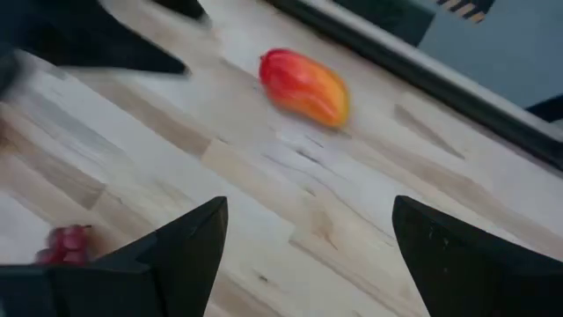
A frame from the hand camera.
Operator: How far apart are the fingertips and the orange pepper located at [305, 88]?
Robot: Roughly 23.7 cm.
